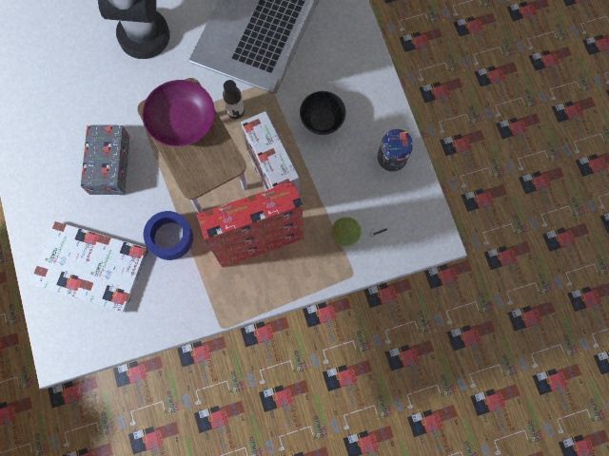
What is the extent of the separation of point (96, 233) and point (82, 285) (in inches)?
5.01

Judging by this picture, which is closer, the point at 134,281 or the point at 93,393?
the point at 134,281

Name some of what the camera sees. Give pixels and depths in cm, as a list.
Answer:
- box (268, 153): 140.6 cm
- jar (395, 150): 151.9 cm

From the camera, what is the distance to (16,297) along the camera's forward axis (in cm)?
244.3

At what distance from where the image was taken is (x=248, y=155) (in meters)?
1.612

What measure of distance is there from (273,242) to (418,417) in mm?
1156

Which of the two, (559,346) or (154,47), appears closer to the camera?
(154,47)

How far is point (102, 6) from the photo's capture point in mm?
1511

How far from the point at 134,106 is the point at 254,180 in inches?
14.35

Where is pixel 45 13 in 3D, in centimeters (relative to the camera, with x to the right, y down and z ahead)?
(-68.3, -56.5, 172.6)

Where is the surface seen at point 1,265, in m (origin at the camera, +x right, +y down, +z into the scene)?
(-1.145, 0.142, 2.475)

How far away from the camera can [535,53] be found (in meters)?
2.703

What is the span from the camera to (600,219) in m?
2.520

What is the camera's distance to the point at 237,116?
1634 millimetres

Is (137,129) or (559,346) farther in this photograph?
(559,346)

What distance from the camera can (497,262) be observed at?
2.477 meters

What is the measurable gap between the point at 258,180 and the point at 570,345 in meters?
1.452

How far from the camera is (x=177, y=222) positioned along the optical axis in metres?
1.559
